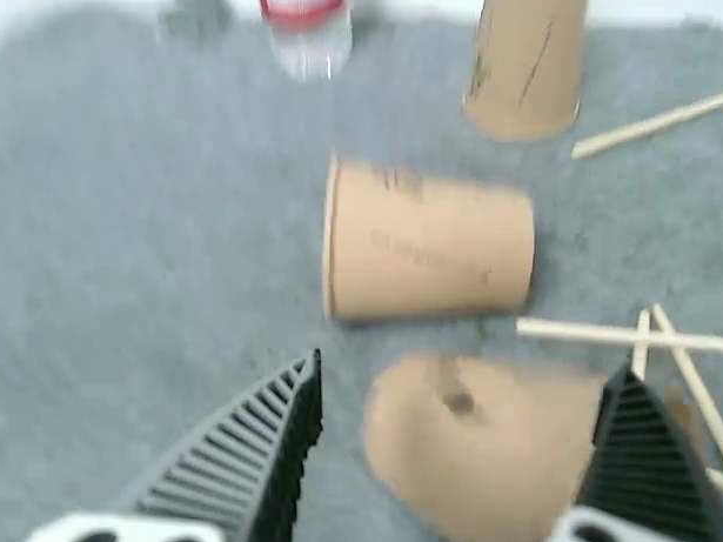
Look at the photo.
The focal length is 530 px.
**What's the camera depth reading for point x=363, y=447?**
228 mm

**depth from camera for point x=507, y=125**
328 mm

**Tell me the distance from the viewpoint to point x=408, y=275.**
220 mm

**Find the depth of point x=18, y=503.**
231 mm

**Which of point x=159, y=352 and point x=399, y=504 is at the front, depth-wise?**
point x=399, y=504

